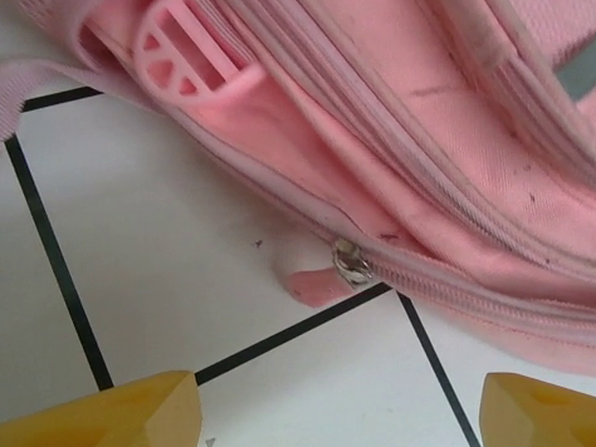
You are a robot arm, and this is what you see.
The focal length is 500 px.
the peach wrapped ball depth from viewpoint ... Peach wrapped ball not found.
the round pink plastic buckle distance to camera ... 13.1cm.
